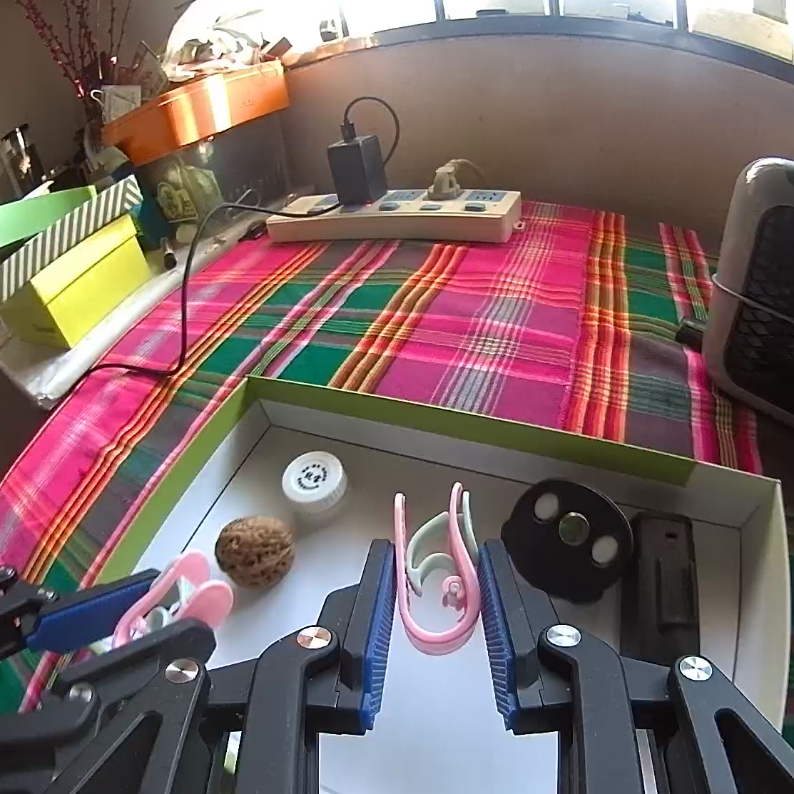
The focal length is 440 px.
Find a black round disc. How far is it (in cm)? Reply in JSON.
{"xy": [568, 535], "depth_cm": 14.0}
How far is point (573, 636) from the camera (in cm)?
7.7
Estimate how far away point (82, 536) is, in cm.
19.2
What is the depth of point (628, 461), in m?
0.151
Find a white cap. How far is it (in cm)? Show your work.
Pixel: (313, 481)
Endpoints: (291, 502), (343, 465)
Size in pixels = √((343 - 291)² + (502 - 465)²) = 64 px
Real size ≈ 2.6 cm
Depth = focal length · real size / size in pixels = 440 · 2.6 / 64 = 17.9 cm
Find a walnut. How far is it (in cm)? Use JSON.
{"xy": [255, 552], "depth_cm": 14.9}
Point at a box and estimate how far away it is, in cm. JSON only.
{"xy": [471, 421], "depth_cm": 16.7}
